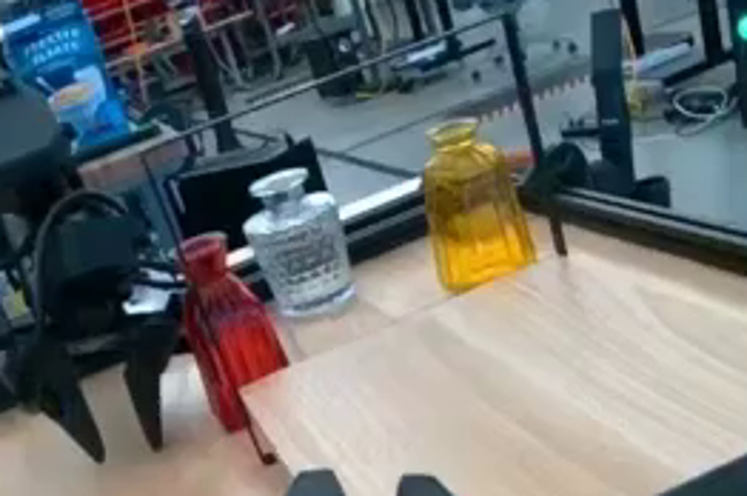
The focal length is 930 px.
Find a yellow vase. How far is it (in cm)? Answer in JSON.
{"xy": [474, 215], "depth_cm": 60.2}
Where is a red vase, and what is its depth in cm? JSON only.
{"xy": [235, 340], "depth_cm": 54.9}
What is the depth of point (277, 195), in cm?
69.0
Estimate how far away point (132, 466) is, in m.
0.553
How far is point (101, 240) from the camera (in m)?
0.548
